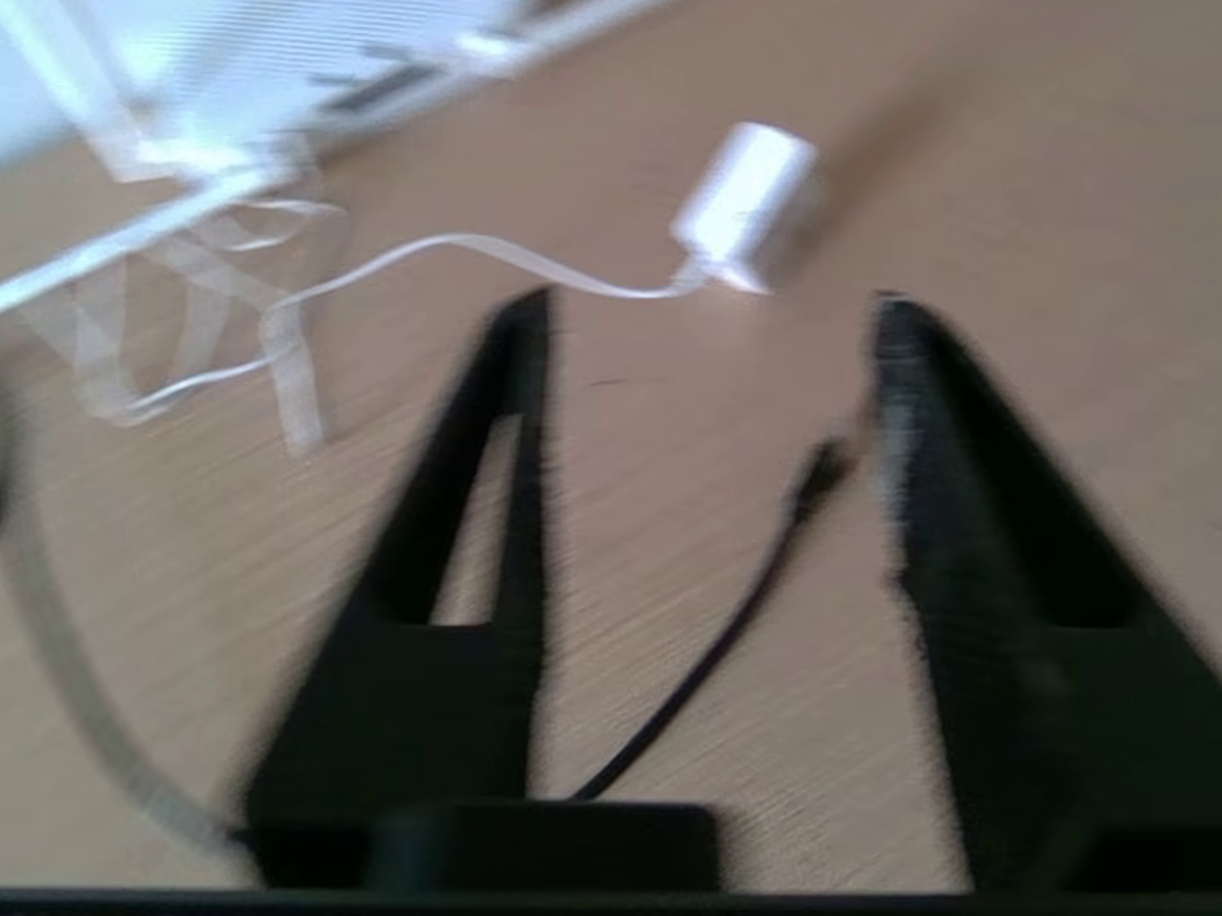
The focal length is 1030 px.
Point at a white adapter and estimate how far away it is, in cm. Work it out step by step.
Pixel: (743, 224)
Edge pixels: (710, 275), (795, 137)
Span in pixels = sqrt((795 - 710)**2 + (275 - 137)**2) = 162 px
Real span ~ 6.3 cm
Distance from the camera = focal length * real span / span in pixels = 1030 * 6.3 / 162 = 40.1 cm
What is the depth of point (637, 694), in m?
0.363
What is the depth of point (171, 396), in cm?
46.1
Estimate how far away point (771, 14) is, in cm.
51.4
